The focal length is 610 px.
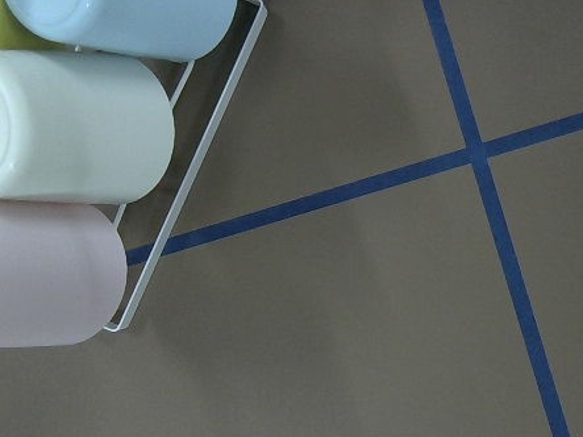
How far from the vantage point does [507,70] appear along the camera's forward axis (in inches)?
14.49

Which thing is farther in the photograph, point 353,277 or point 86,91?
point 353,277

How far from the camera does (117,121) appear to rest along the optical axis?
0.925 ft

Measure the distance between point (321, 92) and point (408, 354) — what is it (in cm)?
17.2

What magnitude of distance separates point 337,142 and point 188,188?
0.325ft

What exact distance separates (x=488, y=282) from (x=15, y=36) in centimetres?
27.9

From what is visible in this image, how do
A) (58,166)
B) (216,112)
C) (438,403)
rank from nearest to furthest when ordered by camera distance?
1. (58,166)
2. (438,403)
3. (216,112)

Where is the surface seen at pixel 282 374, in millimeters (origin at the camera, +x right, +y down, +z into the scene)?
(-6, 98, 384)

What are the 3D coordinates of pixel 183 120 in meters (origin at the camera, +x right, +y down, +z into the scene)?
(-0.068, -0.062, 0.400)

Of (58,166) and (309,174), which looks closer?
(58,166)

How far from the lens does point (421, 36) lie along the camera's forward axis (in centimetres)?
37.8

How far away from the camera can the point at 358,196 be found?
38.1cm

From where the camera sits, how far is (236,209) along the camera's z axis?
394 millimetres

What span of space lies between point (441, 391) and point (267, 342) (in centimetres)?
11.2

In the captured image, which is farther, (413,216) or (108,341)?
(108,341)

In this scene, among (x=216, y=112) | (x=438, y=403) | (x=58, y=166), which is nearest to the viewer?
(x=58, y=166)

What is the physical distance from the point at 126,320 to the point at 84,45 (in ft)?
0.622

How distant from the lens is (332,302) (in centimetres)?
38.0

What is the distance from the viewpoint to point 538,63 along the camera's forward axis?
1.197 ft

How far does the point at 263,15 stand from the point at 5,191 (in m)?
0.203

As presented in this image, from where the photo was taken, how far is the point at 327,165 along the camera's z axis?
38.5 cm

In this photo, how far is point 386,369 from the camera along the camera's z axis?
1.222 feet

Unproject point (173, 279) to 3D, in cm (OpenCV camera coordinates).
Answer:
(-7.6, 3.9, 39.9)
